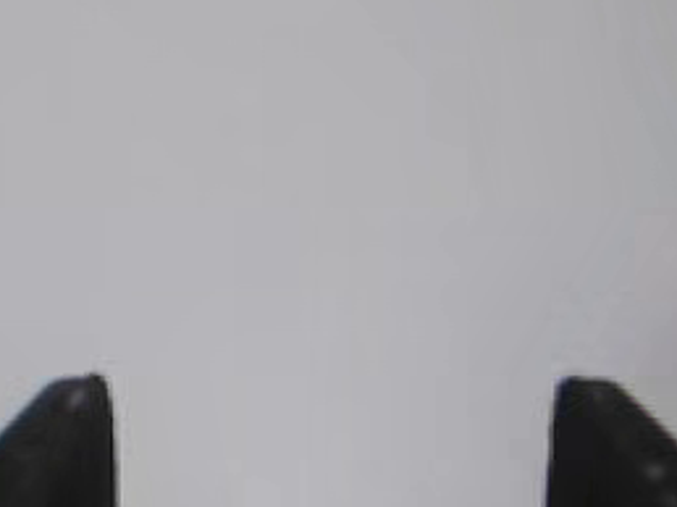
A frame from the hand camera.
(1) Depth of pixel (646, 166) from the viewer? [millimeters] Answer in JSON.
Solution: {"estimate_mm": 439}
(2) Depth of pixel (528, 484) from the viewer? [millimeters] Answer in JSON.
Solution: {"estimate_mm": 376}
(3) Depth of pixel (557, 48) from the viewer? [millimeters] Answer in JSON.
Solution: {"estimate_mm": 467}
